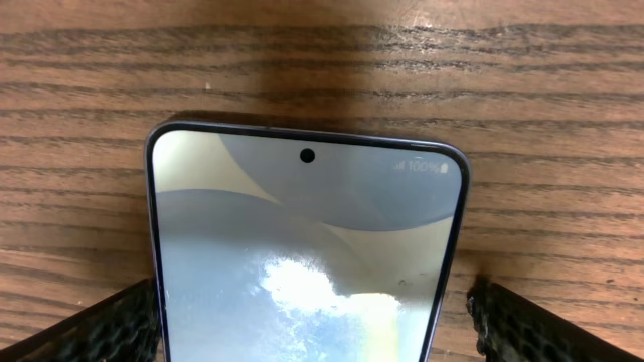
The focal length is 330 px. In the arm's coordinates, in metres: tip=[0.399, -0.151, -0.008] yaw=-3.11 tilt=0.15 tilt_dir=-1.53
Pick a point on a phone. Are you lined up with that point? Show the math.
Phone: at (305, 217)
Spot straight below the gripper: (319, 297)
Gap right in the image ≈ -0.004 m
Gap up in the image ≈ 0.027 m
Image right, in the arm's axes = (cos(yaw), sin(yaw)) = (cos(-3.11), sin(-3.11)) = (-1.000, -0.032)
Image up, in the arm's axes = (-sin(yaw), cos(yaw)) = (0.032, -1.000)
Move = gap right × image right + gap up × image up = -0.004 × (-1.000, -0.032) + 0.027 × (0.032, -1.000) = (0.005, -0.027) m
Target = tip + move = (0.399, -0.151) + (0.005, -0.027) = (0.404, -0.178) m
Length of the move = √(0.005² + (-0.027)²) = 0.027 m
Lined up (within 0.02 m)? 0.027 ≥ 0.02, so no
